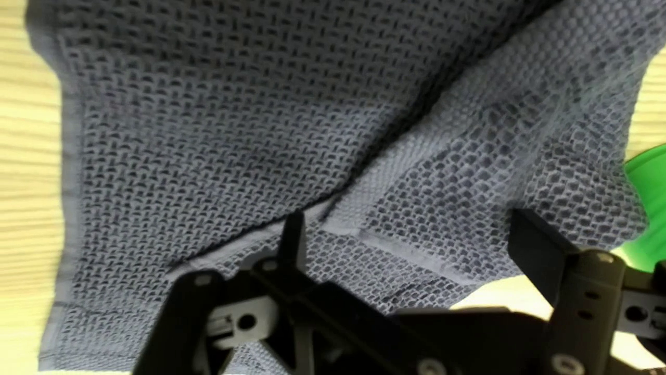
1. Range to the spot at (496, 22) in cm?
13.1
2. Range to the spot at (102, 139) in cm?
14.4
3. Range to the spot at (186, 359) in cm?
7.9
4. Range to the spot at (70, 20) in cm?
10.8
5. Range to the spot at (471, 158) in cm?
15.0
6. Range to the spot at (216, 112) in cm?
13.7
